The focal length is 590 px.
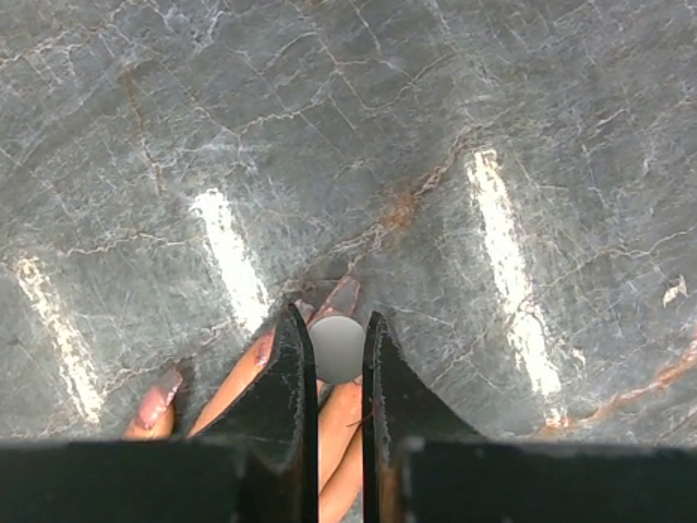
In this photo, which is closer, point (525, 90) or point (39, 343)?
point (525, 90)

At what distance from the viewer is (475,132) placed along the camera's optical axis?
187 millimetres

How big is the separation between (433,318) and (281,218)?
0.210 feet

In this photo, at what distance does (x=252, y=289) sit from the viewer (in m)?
0.212

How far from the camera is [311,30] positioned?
183 mm

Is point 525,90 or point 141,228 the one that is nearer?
point 525,90

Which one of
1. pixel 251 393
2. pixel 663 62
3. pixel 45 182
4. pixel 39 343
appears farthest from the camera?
pixel 39 343

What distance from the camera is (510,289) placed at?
0.660 ft

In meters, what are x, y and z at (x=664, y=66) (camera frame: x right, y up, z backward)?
(0.096, 0.059, -0.175)

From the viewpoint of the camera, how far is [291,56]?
18.6 centimetres

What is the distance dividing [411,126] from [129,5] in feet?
0.325

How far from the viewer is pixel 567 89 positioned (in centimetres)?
18.0

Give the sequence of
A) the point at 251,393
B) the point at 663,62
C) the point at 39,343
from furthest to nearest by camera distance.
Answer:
the point at 39,343, the point at 663,62, the point at 251,393

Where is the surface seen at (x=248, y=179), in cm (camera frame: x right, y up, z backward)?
(-3.4, 2.8, -20.0)

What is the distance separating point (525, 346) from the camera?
8.14 inches

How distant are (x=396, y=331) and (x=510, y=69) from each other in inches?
3.77

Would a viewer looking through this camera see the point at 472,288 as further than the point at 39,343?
No

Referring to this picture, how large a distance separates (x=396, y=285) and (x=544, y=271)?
5.1 centimetres

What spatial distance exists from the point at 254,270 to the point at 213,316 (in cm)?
2.5

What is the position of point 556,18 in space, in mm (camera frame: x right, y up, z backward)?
(63, 73, -174)

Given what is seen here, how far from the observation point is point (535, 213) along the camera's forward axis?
19.2cm

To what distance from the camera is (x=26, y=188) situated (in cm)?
21.0

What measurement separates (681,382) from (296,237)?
14.4 centimetres
